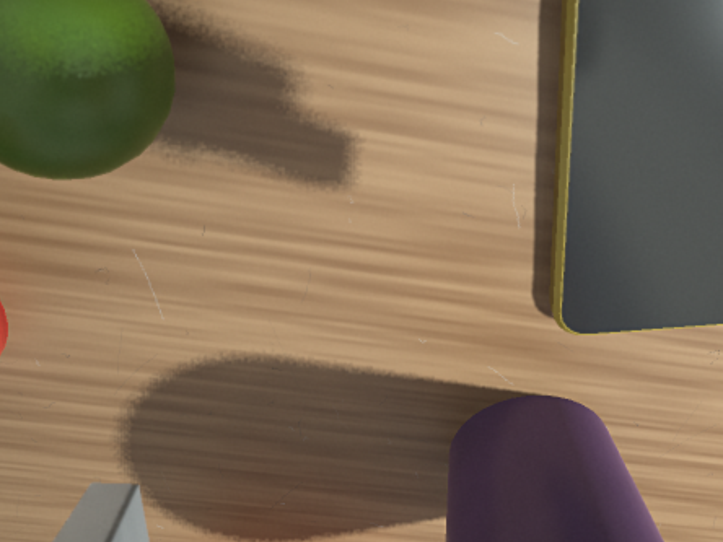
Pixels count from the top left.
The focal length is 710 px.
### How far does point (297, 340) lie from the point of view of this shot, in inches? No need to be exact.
Close to 8 inches.

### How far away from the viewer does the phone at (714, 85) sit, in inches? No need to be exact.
Around 6 inches.

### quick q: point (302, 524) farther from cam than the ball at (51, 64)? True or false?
True

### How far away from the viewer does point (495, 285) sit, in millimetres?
193 millimetres.

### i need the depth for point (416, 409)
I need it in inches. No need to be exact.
Somewhere near 9 inches.

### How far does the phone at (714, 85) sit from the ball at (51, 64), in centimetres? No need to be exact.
The distance is about 13 centimetres.

